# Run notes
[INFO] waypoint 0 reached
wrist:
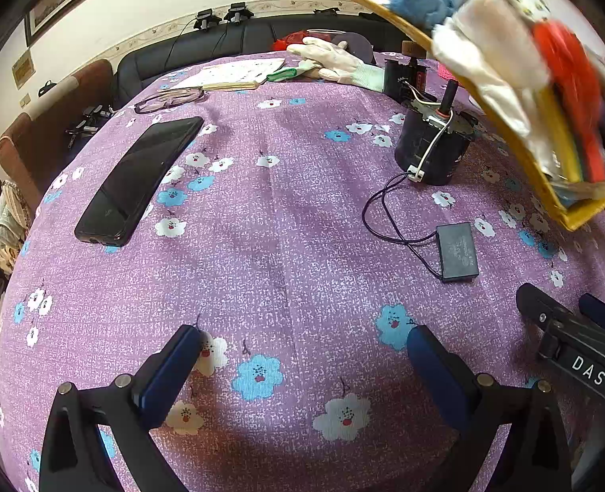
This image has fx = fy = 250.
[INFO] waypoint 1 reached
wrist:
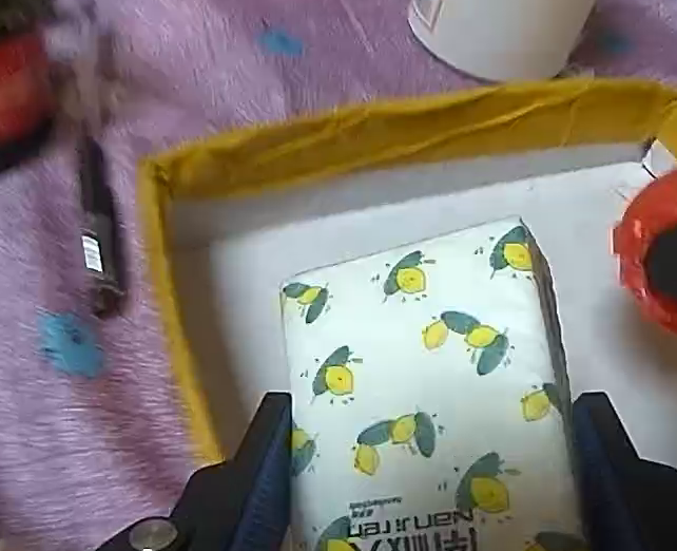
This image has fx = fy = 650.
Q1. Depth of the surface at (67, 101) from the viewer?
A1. The distance between the lens and the surface at (67, 101) is 23.4 cm.

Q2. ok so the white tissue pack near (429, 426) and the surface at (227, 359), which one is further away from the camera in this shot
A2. When the white tissue pack near (429, 426) and the surface at (227, 359) are compared by camera distance, the farther is the surface at (227, 359).

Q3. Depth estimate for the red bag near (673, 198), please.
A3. From the lens, the red bag near (673, 198) is about 15.4 cm away.

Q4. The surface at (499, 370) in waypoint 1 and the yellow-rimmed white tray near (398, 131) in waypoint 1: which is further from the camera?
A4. Of the surface at (499, 370) in waypoint 1 and the yellow-rimmed white tray near (398, 131) in waypoint 1, the camera is farther from the yellow-rimmed white tray near (398, 131) in waypoint 1.

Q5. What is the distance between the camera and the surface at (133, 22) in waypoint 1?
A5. By my estimate, the surface at (133, 22) in waypoint 1 is 27.1 cm from the camera.

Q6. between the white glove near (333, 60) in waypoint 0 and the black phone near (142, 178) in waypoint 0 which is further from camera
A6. Between the black phone near (142, 178) in waypoint 0 and the white glove near (333, 60) in waypoint 0, the one that lies farther from the camera is the white glove.

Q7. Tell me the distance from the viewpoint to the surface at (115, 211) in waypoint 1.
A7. Looking through the camera, the surface at (115, 211) in waypoint 1 is about 21.1 cm away.

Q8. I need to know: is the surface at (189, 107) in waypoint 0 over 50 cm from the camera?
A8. No.

